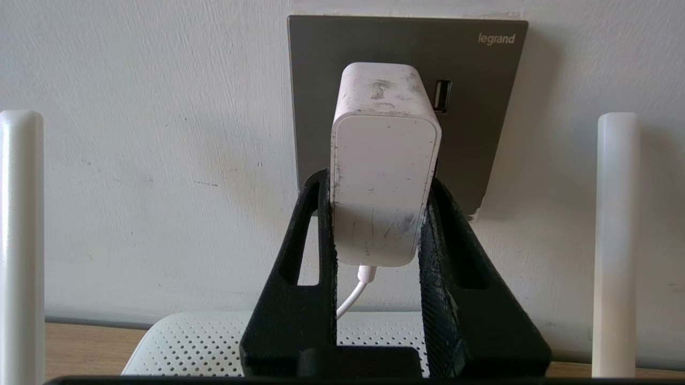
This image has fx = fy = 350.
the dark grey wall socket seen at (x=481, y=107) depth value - 14.7 cm
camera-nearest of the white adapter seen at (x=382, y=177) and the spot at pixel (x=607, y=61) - the white adapter seen at (x=382, y=177)
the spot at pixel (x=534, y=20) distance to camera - 13.6 cm
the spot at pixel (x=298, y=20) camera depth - 13.7 cm
